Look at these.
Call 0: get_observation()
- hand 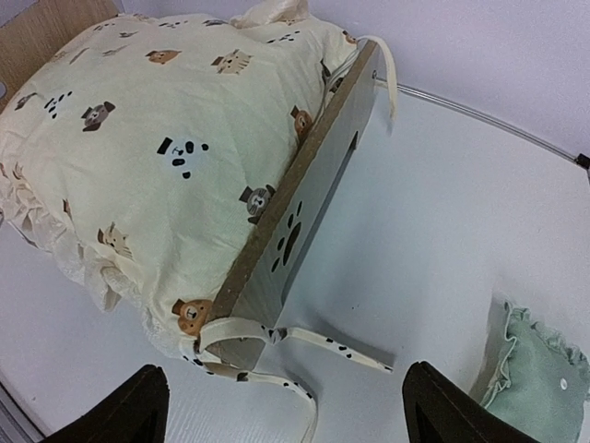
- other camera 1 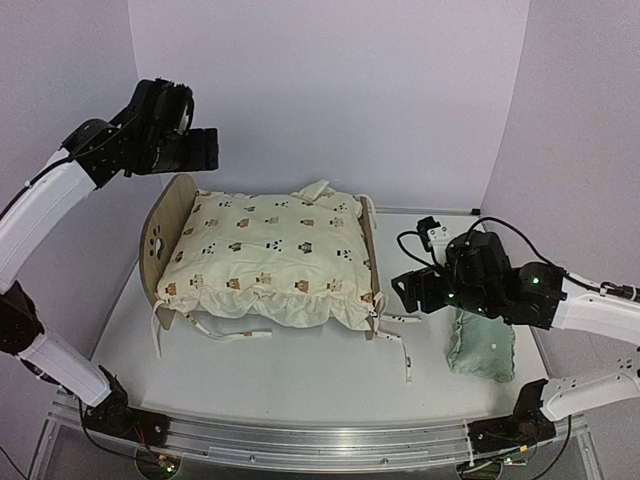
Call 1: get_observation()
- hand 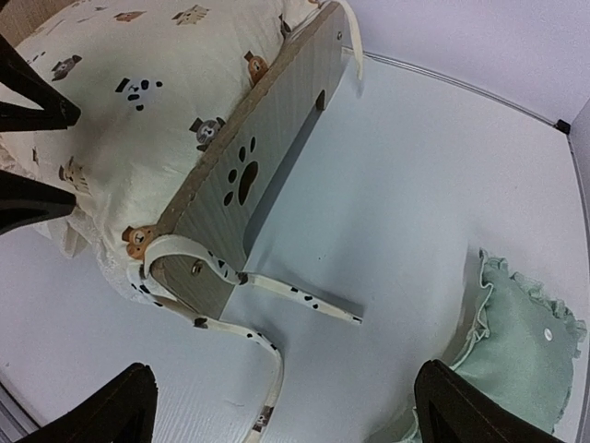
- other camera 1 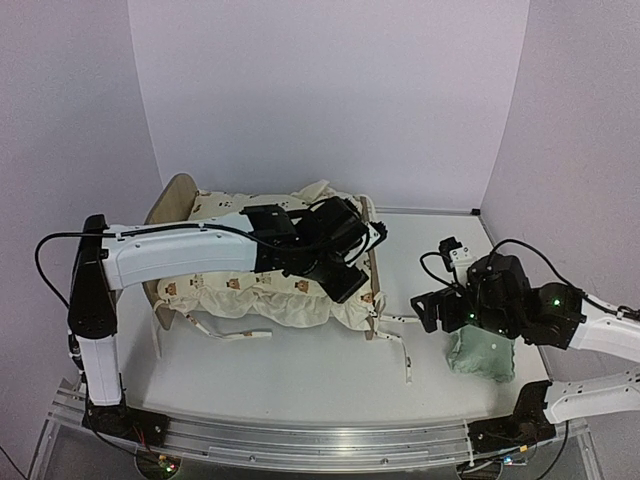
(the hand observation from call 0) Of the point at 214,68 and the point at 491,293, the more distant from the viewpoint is the point at 491,293.
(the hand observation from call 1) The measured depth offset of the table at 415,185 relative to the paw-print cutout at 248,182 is 109mm.
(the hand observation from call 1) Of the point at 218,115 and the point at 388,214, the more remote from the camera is the point at 388,214.
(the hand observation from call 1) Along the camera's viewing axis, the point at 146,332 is 284mm out.
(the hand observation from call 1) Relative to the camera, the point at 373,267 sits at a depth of 314mm.
